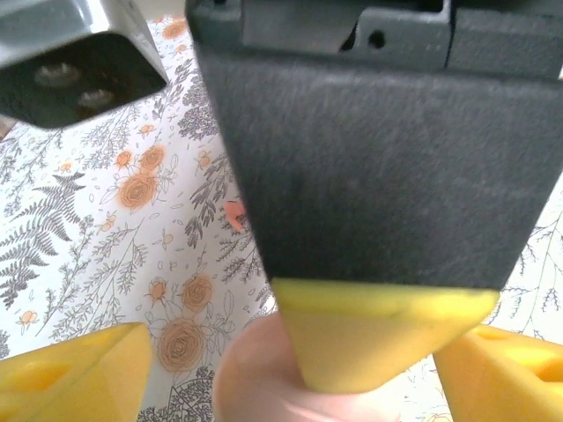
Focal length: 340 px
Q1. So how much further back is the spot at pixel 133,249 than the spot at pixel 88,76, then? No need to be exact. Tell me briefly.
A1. 23 centimeters more distance.

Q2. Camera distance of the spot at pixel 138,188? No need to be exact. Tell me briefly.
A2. Around 36 centimeters.

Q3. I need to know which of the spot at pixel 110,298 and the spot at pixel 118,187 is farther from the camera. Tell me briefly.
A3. The spot at pixel 118,187 is the farther one.

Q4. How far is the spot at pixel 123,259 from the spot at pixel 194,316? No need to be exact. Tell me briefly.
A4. Somewhere around 10 centimeters.

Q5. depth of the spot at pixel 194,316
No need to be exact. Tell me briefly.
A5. Looks like 28 centimeters.

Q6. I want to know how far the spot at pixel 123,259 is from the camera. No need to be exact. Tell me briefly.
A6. I'd say 32 centimeters.

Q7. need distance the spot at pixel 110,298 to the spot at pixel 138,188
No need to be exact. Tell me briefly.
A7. Just about 12 centimeters.

